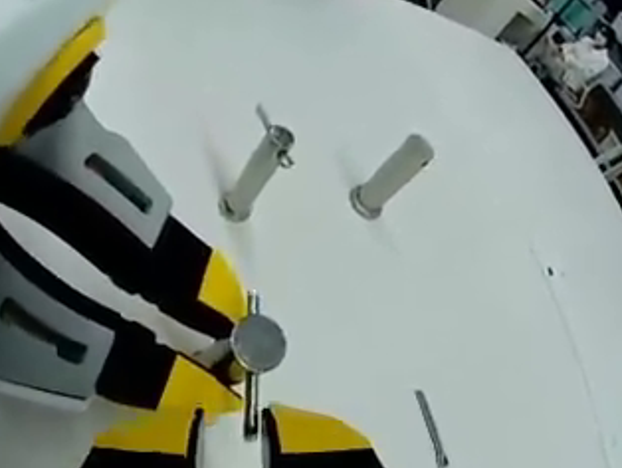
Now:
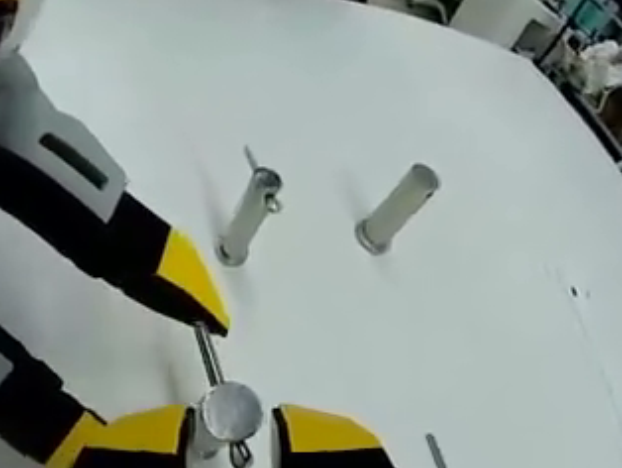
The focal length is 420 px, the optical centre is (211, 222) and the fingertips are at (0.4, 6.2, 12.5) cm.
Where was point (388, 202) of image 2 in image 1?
[383, 169]
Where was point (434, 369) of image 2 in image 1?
[422, 331]
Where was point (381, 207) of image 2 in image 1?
[376, 173]
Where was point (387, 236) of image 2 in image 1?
[380, 202]
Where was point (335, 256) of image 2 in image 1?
[332, 217]
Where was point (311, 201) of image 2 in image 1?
[312, 165]
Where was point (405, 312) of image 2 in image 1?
[395, 274]
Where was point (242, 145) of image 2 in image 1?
[254, 104]
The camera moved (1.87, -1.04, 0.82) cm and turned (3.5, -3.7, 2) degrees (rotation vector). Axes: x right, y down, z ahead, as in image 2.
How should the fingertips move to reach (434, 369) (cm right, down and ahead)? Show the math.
Match in image 1: (422, 331)
Lens distortion: too large to triangulate
Estimated depth ≈ 21.4 cm
Right of the camera ≈ 13.3 cm
Down from the camera ≈ 8.8 cm
Offset = (right, down, depth) - fingertips = (13.3, 8.8, 21.4) - (0.4, 6.2, 12.5) = (12.9, 2.6, 8.9) cm
Between the fingers? no
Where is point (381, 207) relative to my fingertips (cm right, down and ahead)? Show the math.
Match in image 1: (376, 173)
Lens distortion: small
With the camera's turn undone = (376, 173) rotated by (-3.5, 3.7, -2) degrees = (406, 192)
Disparity in x = 406 - 381 = 25 px
Pixels from centre = 406 - 211 = 195 px
Depth = (focal length × move right - pixels from centre × move ahead) / disparity = (420 × 1.87 - 195 × 0.82) / 25 = (785.4 - 159.9) / 25 = 625.5 / 25 = 25.0 cm
Right of the camera ≈ 10.7 cm
Down from the camera ≈ -1.0 cm
Offset = (right, down, depth) - fingertips = (10.7, -1.0, 25.0) - (0.4, 6.2, 12.5) = (10.3, -7.2, 12.5) cm
Between the fingers? no
